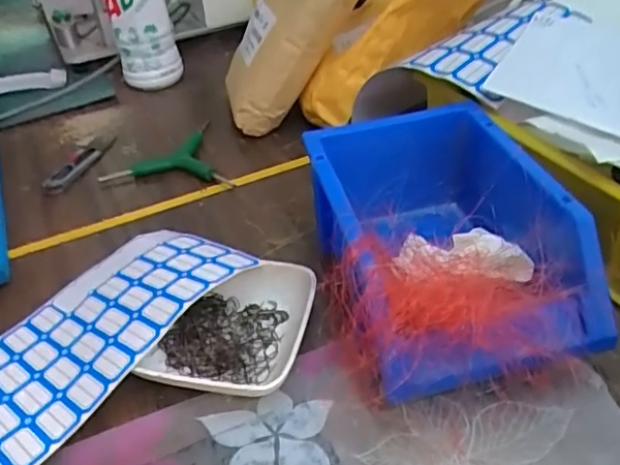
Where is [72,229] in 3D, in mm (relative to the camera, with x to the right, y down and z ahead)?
(-186, -2, 456)

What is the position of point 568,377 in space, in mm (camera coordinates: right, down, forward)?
(136, 76, 310)

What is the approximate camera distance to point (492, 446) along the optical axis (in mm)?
289

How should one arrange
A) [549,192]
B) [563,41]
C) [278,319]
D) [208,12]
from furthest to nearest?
[208,12] > [563,41] > [278,319] > [549,192]

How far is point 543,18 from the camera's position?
0.43 meters

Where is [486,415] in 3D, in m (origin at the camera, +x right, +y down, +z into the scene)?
(0.090, 0.094, 0.301)

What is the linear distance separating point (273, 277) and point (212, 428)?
0.342ft

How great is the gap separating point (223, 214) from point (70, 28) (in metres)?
0.44

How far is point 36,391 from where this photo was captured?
0.33 m

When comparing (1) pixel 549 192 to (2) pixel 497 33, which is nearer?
(1) pixel 549 192

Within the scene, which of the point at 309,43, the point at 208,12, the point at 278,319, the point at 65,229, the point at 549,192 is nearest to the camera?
the point at 549,192

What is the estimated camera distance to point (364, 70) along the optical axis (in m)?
0.52

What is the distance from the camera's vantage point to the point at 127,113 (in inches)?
24.97

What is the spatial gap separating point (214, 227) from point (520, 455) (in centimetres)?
27.3

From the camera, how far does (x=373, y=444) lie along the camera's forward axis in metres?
0.29

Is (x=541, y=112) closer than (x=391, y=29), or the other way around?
(x=541, y=112)

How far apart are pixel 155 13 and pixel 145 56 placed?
0.151ft

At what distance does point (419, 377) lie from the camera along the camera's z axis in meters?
0.28

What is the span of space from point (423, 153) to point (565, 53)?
115mm

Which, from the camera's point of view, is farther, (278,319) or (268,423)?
(278,319)

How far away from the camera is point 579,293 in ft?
0.96

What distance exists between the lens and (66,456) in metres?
0.30

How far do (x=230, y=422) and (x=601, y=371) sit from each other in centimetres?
20.0
